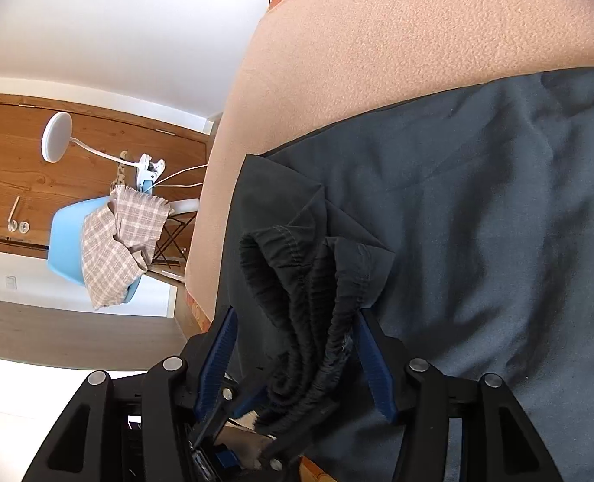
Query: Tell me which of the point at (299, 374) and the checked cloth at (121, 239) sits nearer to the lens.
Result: the point at (299, 374)
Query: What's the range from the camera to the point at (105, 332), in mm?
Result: 1219 mm
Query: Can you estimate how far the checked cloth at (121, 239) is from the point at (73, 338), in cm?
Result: 106.3 cm
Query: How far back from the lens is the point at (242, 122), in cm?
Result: 32.7 cm
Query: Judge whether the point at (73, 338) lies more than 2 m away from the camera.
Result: no
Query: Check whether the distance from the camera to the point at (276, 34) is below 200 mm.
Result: no
